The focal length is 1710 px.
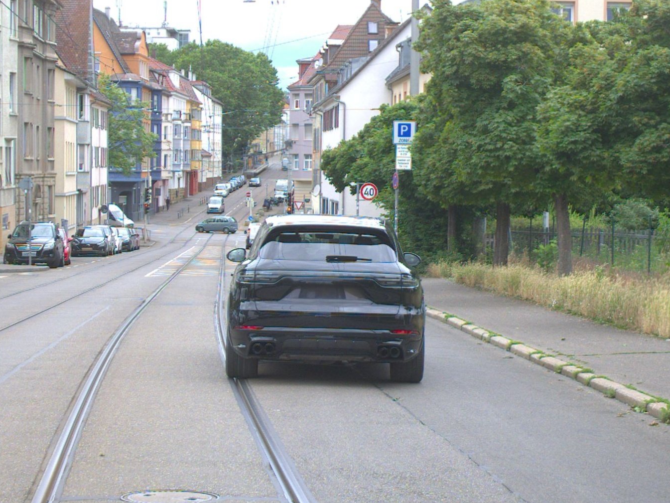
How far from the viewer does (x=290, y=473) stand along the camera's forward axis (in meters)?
11.0

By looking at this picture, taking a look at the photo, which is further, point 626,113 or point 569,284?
point 569,284

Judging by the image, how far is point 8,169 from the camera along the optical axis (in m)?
71.6

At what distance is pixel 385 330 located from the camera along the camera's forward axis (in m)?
16.0

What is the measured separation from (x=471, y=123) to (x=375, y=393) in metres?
17.9

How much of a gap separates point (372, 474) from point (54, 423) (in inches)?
133

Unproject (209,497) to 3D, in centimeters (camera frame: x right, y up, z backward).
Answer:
(-72, -141, -984)

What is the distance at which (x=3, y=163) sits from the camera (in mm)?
70139

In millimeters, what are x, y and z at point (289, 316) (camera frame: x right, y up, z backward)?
(-427, -604, -16032)

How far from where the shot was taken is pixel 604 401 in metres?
16.6

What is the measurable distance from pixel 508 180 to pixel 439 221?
44.7 ft

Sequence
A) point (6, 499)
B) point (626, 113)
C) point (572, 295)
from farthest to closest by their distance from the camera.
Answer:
point (572, 295)
point (626, 113)
point (6, 499)

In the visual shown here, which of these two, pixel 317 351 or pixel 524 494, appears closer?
pixel 524 494

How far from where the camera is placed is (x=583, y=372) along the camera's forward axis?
62.4ft

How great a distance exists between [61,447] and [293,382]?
17.0ft

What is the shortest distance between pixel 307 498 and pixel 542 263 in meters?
32.4

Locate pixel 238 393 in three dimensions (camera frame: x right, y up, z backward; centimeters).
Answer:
(-89, -130, -1572)

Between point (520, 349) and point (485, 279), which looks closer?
point (520, 349)

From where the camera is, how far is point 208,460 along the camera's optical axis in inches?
448

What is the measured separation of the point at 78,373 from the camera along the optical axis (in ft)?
57.7

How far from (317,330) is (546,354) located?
249 inches

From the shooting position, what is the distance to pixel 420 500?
9792 millimetres

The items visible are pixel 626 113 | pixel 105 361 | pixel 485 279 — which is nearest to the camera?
pixel 105 361
